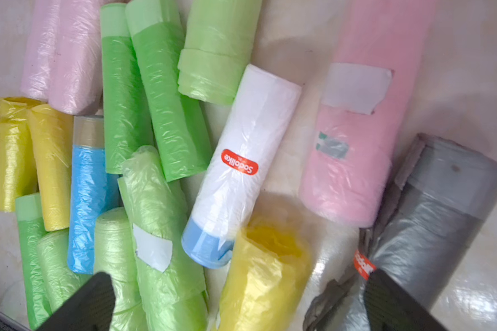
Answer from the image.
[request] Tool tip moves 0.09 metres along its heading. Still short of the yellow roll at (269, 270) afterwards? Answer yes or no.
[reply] No
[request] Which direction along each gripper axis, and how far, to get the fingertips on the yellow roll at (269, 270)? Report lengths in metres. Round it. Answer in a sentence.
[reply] Move the gripper 0.02 metres right, 0.08 metres down and 0.07 metres forward.
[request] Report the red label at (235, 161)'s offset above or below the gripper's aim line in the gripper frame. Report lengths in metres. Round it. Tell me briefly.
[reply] It's 0.02 metres down in the gripper's frame.
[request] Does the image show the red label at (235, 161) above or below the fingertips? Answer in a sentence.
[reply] The red label at (235, 161) appears above the fingertips in the image.
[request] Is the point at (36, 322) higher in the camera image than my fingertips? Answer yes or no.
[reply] No.
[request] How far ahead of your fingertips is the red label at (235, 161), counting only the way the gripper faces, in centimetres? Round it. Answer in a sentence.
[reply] Ignoring sideways offset, the red label at (235, 161) is ahead of the fingertips along the gripper's axis by 11 centimetres.
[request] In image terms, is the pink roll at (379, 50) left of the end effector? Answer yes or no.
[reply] No
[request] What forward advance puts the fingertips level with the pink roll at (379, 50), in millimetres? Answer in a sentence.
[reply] The approach depth from the fingertips to the pink roll at (379, 50) is about 88 millimetres.
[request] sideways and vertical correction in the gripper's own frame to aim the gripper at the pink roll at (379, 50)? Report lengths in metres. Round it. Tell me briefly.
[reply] The gripper should go 0.08 metres right and 0.05 metres up.
